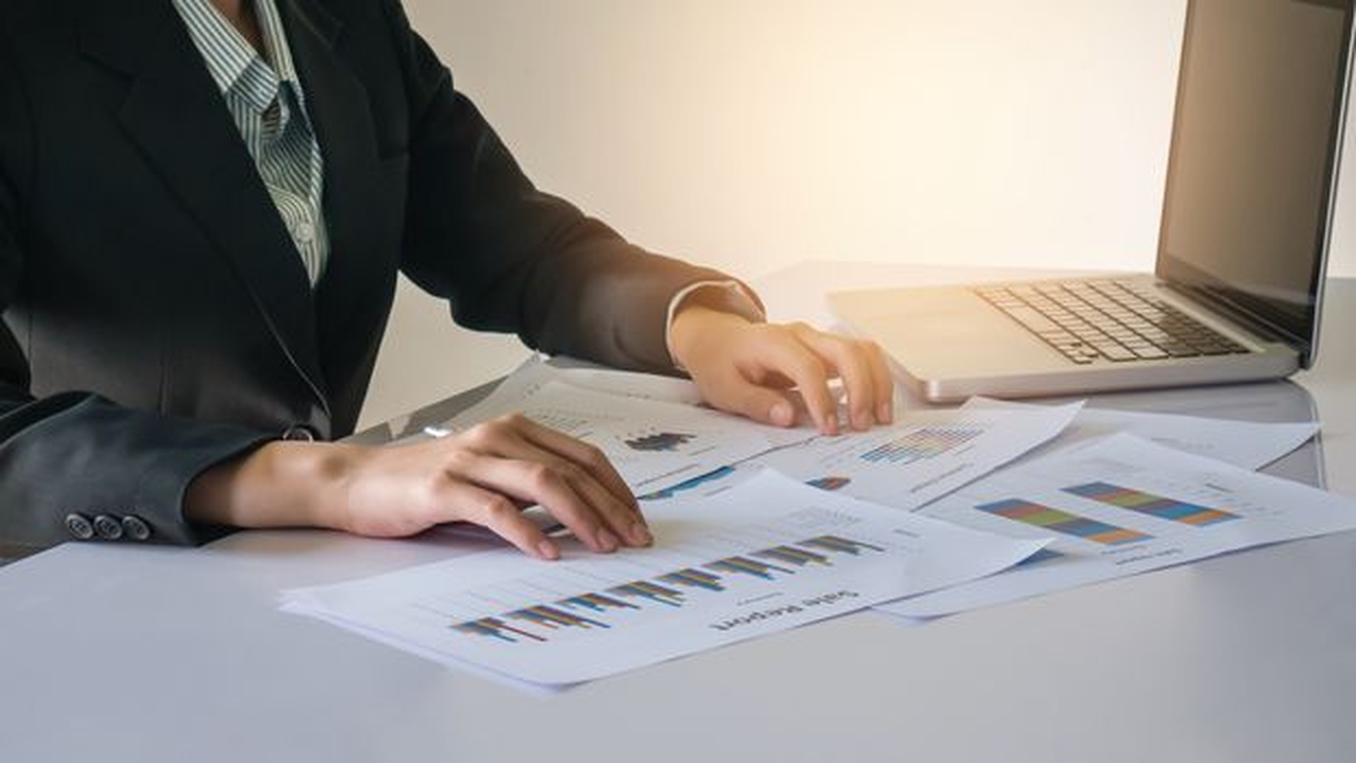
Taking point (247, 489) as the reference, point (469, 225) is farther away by 0.52 m.
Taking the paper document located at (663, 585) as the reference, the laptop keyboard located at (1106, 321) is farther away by 0.49 m.
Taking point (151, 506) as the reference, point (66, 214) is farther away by 0.25 m.
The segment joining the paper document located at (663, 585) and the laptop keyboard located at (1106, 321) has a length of 0.57 m.
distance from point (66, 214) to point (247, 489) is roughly 0.31 m
